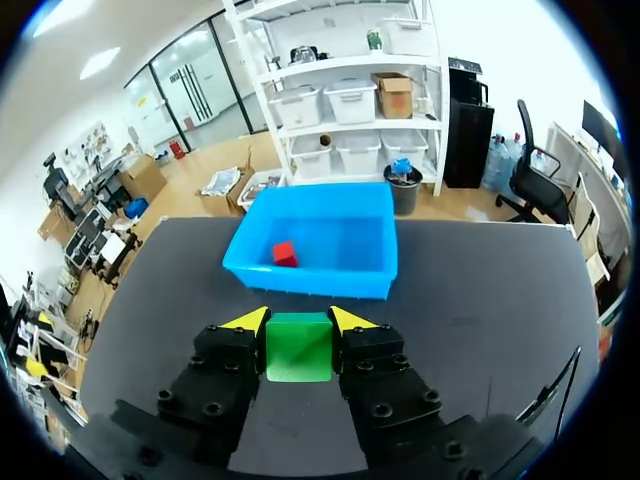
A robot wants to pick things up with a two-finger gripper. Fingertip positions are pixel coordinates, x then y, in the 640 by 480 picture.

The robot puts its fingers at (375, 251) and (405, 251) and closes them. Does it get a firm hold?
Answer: Yes

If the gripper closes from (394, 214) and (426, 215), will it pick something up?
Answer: No

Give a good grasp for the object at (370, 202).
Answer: [[302, 264], [306, 303]]

